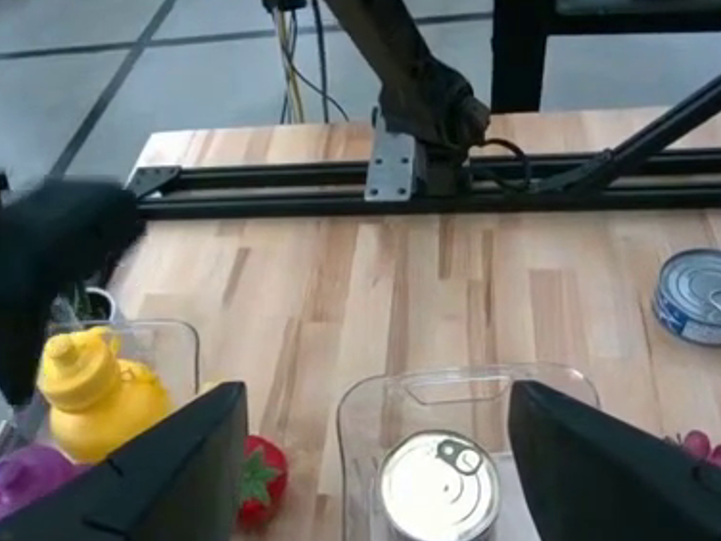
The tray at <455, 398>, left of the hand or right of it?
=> right
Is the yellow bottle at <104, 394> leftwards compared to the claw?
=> Yes.
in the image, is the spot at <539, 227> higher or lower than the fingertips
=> Higher.
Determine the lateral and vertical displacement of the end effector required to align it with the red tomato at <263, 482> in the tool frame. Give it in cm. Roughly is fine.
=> 6 to the left, 22 down
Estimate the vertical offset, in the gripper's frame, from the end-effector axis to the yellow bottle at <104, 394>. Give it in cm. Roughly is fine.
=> 13 down
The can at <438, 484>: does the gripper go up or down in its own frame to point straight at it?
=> down
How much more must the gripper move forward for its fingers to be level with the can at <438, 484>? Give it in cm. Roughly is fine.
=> 27
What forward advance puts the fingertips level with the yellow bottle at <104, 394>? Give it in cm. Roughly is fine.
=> 25
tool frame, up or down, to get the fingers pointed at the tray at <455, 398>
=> down
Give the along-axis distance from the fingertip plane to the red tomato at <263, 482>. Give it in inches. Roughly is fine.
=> 11
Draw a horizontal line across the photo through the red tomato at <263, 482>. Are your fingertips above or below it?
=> Above.
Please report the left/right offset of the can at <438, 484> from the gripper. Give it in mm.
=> 68 to the right
